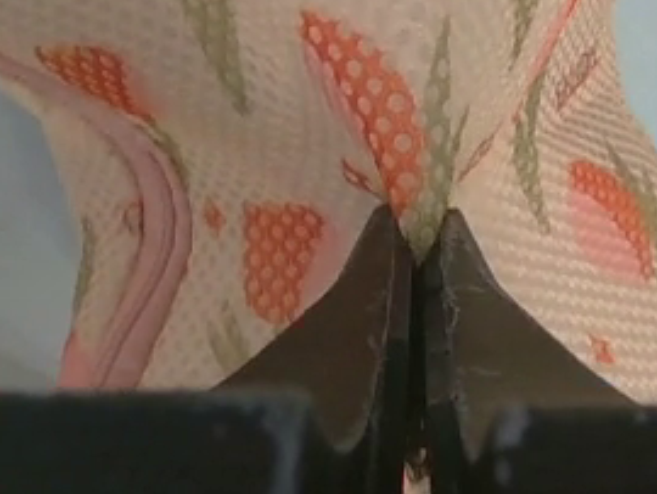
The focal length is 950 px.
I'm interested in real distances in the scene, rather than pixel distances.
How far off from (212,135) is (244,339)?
0.03m

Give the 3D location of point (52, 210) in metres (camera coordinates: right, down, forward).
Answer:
(-0.072, -0.010, 0.261)

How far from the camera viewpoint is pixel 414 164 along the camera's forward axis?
0.13 metres

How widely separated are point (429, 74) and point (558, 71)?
0.168ft

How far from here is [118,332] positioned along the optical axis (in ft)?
0.57

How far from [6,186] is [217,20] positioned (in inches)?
5.62

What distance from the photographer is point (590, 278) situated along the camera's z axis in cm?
16.5

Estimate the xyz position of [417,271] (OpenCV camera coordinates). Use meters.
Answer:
(0.011, 0.003, 0.121)

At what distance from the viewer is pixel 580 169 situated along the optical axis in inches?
6.89

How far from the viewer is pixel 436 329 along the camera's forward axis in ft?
0.32

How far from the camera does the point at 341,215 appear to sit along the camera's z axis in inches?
5.73

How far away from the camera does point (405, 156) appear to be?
13.2 centimetres

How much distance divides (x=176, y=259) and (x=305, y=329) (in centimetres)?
7.1

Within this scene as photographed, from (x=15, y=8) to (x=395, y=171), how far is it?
0.06 m

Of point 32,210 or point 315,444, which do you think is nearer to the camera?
point 315,444

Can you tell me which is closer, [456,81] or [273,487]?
[273,487]

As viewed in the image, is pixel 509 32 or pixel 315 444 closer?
pixel 315 444

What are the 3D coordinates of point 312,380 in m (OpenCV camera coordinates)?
(-0.001, 0.011, 0.086)

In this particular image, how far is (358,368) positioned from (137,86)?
78 mm

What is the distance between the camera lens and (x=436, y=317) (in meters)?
0.10

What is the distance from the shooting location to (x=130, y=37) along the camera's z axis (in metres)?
0.14

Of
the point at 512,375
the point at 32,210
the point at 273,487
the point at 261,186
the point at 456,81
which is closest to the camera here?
the point at 273,487

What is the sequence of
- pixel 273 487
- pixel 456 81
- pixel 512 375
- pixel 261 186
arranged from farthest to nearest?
1. pixel 261 186
2. pixel 456 81
3. pixel 512 375
4. pixel 273 487
